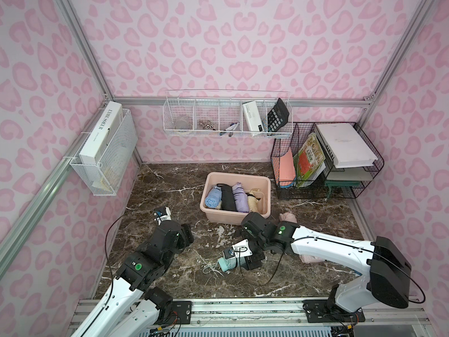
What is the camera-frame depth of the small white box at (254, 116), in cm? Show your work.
Actual span ~ 14.0 cm
Opposite edges: (249, 101), (259, 131)
Span in pixels = sqrt((259 - 249)**2 + (131 - 101)**2) = 32 px
Focal length ~ 210 px
Depth = focal length * actual span / span in pixels = 210 * 14.0 / 32 = 91.9 cm
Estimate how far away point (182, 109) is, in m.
0.985
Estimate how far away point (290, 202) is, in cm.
105.0
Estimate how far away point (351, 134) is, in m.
1.016
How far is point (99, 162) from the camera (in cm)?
69.6
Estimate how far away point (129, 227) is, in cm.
97.5
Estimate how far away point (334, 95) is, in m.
0.971
